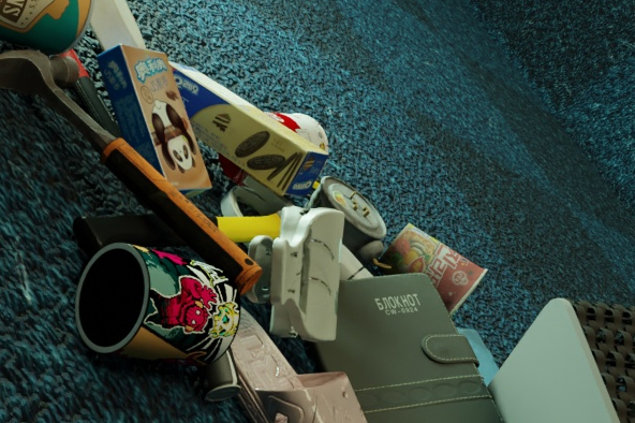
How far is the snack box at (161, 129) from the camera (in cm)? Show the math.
Edge pixels: (133, 46), (186, 195)
True span across the view ≈ 15.5 cm
Span in the image = √((186 − 133)² + (195 − 46)²) = 158 px
Focal length ≈ 980 px
Distance = focal length × true span / span in the image = 980 × 15.5 / 158 = 96.1 cm
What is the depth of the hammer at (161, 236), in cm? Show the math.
Edge pixels: (79, 249), (289, 201)
True span across the view ≈ 20.3 cm
Span in the image = √((289 − 79)² + (249 − 201)²) = 215 px
Distance = focal length × true span / span in the image = 980 × 20.3 / 215 = 92.5 cm
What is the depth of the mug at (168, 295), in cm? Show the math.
Edge pixels: (75, 305), (240, 306)
True span across the view ≈ 12.8 cm
Span in the image = √((240 − 75)² + (306 − 305)²) = 165 px
Distance = focal length × true span / span in the image = 980 × 12.8 / 165 = 76.0 cm
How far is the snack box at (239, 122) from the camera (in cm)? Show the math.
Edge pixels: (175, 79), (328, 158)
True span across the view ≈ 18.6 cm
Span in the image = √((328 − 175)² + (158 − 79)²) = 172 px
Distance = focal length × true span / span in the image = 980 × 18.6 / 172 = 106.0 cm
